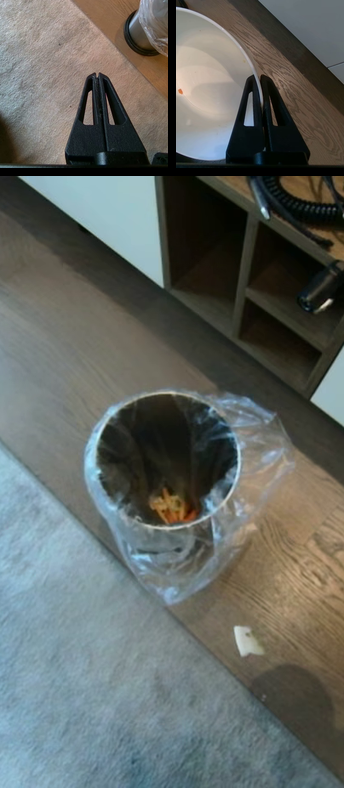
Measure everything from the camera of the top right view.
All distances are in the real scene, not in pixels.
The segment joining the point at (331, 35) and the point at (311, 95) has a length of thirty-one centimetres.
The point at (304, 27) and the point at (305, 35) are four centimetres apart.
In this image, the depth of the point at (266, 65) is roughly sixty-seven centimetres.
The point at (311, 95) has a depth from the camera of sixty-eight centimetres.
